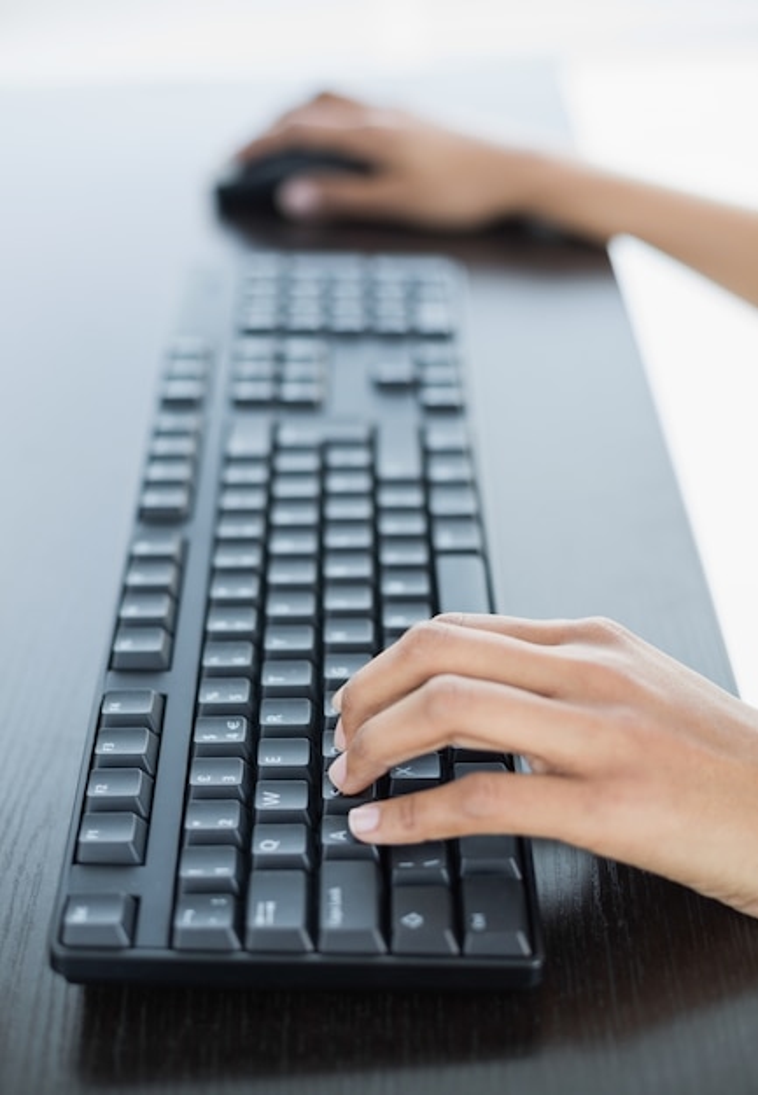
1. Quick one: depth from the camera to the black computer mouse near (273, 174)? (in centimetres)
105.1 cm
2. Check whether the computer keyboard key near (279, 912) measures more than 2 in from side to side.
Nope
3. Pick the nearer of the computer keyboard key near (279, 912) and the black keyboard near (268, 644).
The computer keyboard key
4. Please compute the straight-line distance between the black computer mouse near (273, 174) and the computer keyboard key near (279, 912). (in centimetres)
52.4 cm
